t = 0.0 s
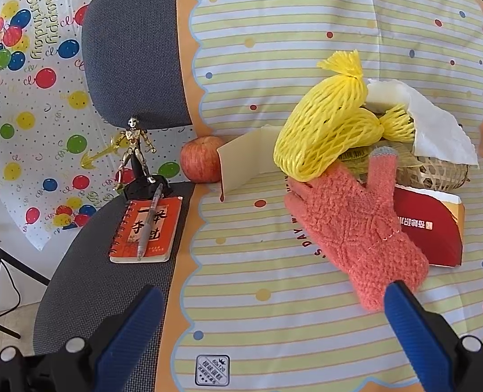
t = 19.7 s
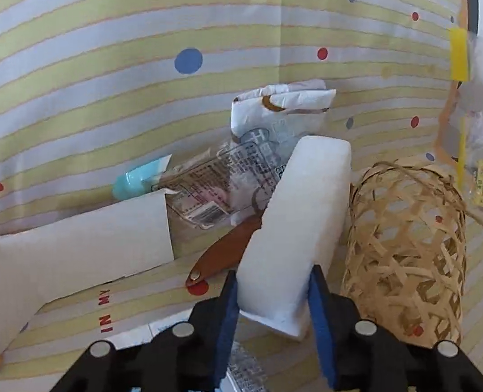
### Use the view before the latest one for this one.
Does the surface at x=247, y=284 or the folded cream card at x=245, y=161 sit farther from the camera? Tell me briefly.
I'd go with the folded cream card at x=245, y=161.

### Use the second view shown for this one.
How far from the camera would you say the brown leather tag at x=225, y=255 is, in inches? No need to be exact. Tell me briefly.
Depth: 8 inches.

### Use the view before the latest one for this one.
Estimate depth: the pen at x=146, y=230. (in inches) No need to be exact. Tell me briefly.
The depth is 12 inches.

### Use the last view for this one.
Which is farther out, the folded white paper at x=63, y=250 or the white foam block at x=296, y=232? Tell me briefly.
The folded white paper, it's more distant.

